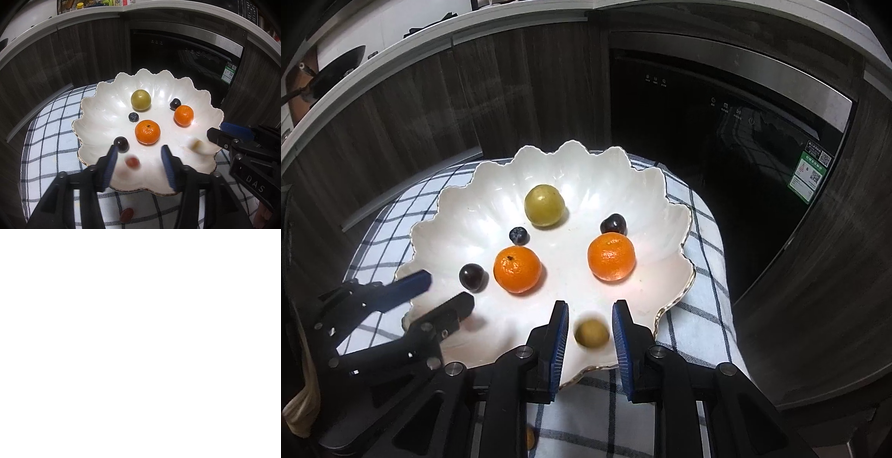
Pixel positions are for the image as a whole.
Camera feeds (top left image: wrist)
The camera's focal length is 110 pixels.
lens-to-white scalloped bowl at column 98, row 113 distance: 230mm
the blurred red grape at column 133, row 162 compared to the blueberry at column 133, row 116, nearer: The blurred red grape
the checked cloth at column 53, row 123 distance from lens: 244mm
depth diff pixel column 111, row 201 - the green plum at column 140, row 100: -98mm
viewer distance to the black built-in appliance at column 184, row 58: 401mm
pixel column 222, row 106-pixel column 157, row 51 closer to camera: Pixel column 222, row 106
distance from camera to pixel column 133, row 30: 479mm
